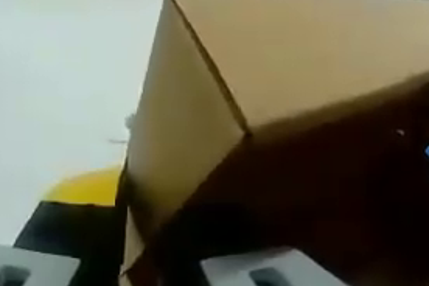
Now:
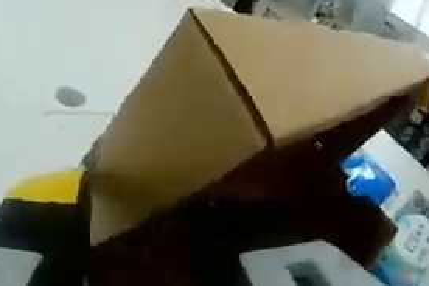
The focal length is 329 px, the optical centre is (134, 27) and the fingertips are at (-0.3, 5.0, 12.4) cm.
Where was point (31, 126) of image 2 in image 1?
[90, 146]
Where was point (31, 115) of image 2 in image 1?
[92, 138]
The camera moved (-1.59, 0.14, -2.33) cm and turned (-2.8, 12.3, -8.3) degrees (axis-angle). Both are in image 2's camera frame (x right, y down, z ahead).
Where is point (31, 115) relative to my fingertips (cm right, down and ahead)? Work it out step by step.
In image 1: (92, 138)
Lens distortion: too large to triangulate
Depth ≈ 36.1 cm
Right of the camera ≈ -11.9 cm
Down from the camera ≈ 10.3 cm
From the fingertips = (right, down, depth) - fingertips = (-11.9, 10.3, 36.1) - (-0.3, 5.0, 12.4) = (-11.6, 5.3, 23.7) cm
Between the fingers? no
